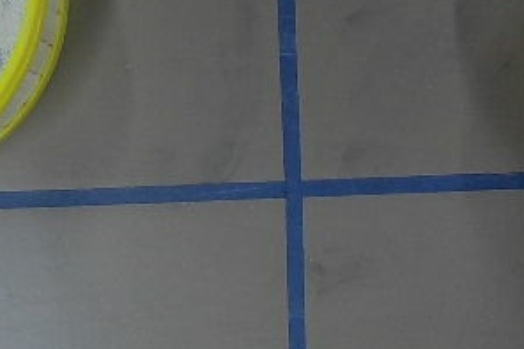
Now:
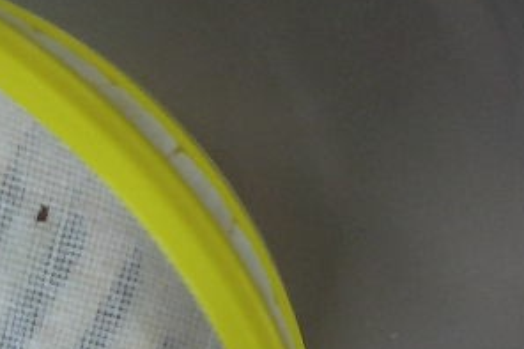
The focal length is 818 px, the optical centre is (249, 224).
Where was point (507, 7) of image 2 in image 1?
out of view
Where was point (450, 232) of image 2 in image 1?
[174, 22]
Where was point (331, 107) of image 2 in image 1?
out of view
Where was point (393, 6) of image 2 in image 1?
out of view
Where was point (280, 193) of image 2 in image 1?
out of view
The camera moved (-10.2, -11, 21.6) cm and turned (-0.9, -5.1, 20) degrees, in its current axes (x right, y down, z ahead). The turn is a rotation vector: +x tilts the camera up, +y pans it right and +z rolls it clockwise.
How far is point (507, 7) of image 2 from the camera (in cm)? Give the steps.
Same point in image 1: out of view, so can't triangulate
Depth: about 24.1 cm
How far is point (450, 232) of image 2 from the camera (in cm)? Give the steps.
Same point in image 1: (174, 22)
Lens distortion: small
Without the rotation = (174, 22) rotated by (0.9, 5.1, -20) degrees = (179, 35)
Shift in x = 179 - 450 = -271 px
Pixels from centre = 179 - 249 = -70 px
Depth = (focal length * move right - pixels from centre * move ahead) / shift = (818 * (-10.2) - (-70) * 21.6) / (-271) = (-8343.6 - (-1512)) / (-271) = -6831.6 / (-271) = 25.2 cm
